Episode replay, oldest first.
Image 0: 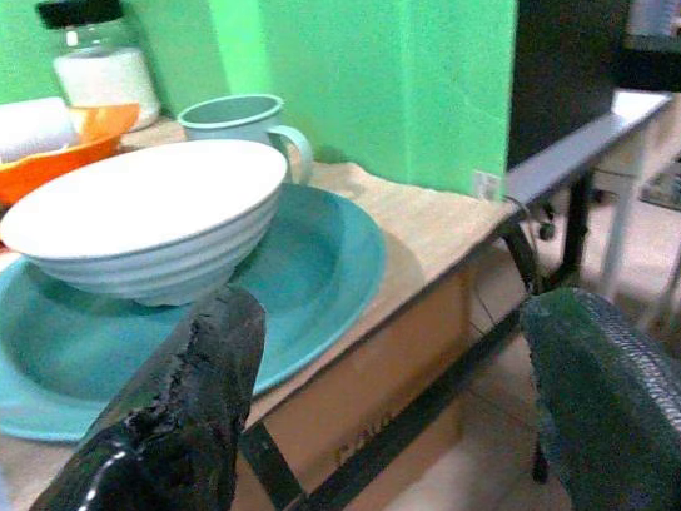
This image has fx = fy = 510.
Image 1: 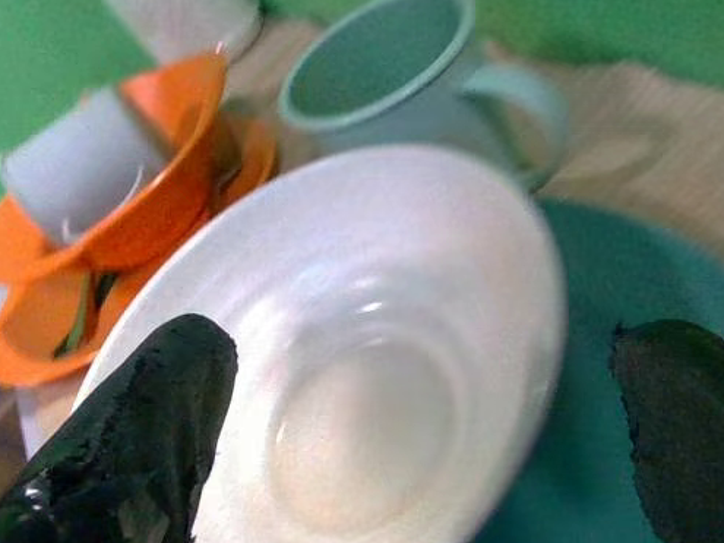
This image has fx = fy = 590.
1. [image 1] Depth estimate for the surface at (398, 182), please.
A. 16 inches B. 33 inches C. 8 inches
C
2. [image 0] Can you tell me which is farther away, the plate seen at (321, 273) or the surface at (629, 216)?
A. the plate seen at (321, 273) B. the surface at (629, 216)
B
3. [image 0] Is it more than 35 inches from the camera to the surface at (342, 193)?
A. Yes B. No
B
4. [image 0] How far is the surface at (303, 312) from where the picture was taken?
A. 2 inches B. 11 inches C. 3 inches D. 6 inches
B
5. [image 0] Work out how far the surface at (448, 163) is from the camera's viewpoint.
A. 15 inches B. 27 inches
A
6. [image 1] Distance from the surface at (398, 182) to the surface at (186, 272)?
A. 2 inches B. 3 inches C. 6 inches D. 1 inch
B
